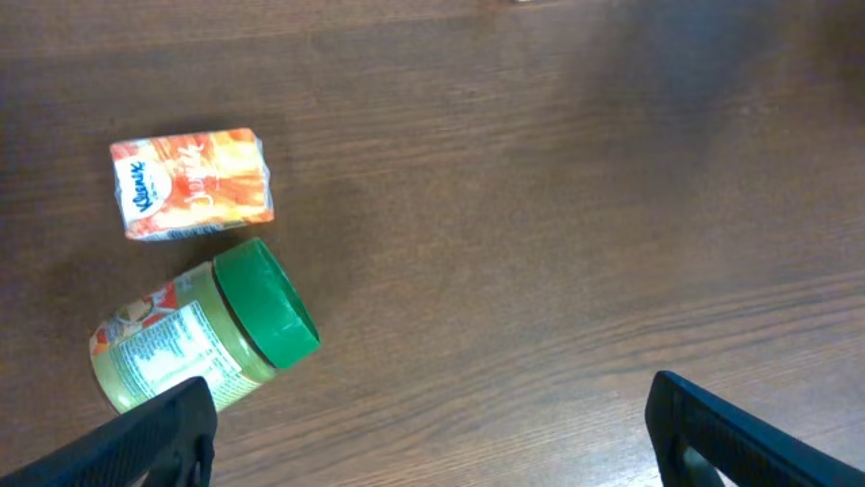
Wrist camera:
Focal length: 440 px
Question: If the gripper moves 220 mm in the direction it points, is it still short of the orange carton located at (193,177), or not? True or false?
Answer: False

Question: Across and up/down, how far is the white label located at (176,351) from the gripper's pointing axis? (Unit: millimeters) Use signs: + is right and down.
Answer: -108, 50

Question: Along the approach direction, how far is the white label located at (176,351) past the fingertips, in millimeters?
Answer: 75

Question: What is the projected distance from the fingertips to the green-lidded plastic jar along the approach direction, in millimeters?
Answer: 84

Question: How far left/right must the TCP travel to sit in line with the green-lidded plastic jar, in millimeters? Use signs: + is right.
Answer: -92

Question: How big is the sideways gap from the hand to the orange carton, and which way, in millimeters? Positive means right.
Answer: -130

